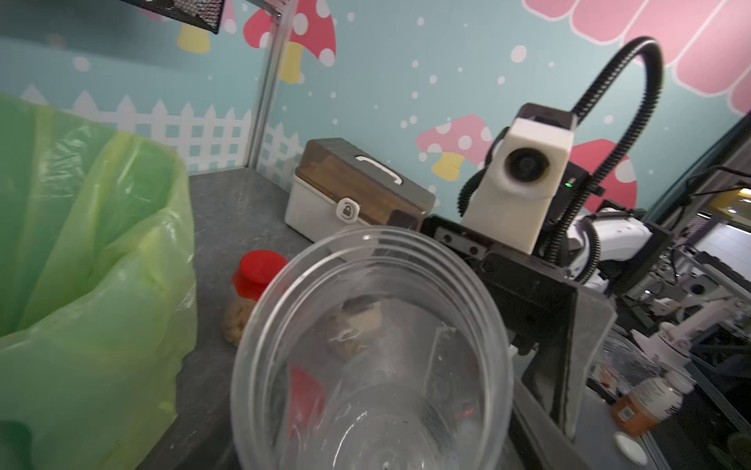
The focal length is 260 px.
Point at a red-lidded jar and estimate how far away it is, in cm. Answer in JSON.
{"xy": [262, 263], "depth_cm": 35.4}
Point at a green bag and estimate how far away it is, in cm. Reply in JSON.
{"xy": [95, 390], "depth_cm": 13.3}
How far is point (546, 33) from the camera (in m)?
0.55
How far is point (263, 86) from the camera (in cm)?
77.2
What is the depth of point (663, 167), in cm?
55.6
